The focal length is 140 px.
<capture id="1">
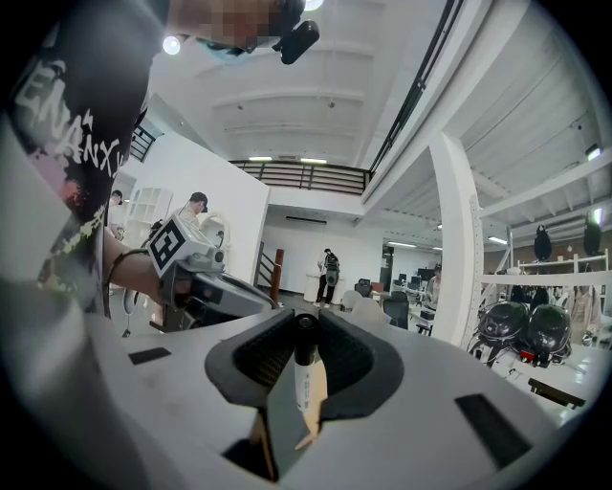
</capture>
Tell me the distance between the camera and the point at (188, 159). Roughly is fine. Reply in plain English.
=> About 1.9 metres.
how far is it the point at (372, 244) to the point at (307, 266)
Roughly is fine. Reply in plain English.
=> Estimated: 2.2 metres.
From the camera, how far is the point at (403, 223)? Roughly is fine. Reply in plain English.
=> It's about 3.6 metres away.
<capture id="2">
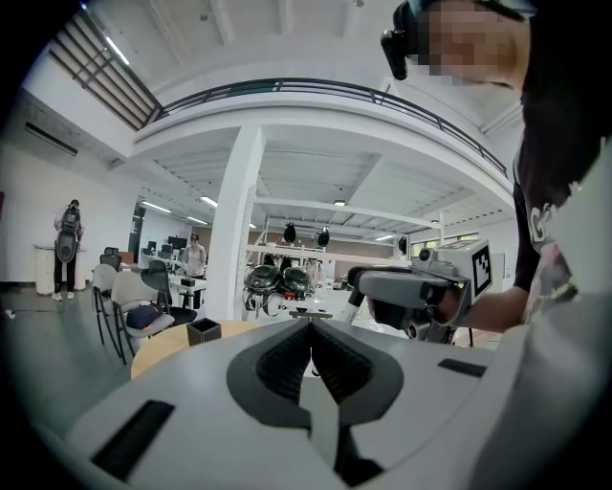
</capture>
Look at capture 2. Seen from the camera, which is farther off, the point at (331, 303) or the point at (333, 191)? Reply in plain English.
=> That would be the point at (333, 191).
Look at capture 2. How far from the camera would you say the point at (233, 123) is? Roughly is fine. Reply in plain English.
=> That's 1.2 metres.
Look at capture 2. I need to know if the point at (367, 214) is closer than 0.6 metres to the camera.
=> No.
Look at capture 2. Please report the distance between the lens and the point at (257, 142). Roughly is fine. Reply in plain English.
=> 1.2 metres, roughly.
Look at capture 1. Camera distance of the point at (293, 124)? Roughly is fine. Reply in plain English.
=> Maybe 4.6 metres.
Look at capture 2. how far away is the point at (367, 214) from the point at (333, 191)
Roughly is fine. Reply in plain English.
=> Approximately 2.0 metres.
